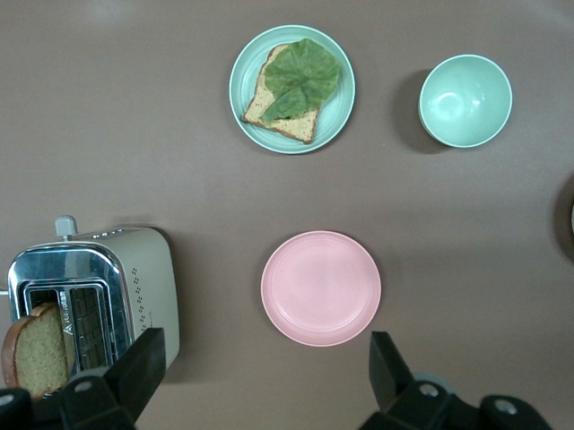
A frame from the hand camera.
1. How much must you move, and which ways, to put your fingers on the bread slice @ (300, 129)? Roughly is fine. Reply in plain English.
0.03 meters right, 0.17 meters up and 0.40 meters forward.
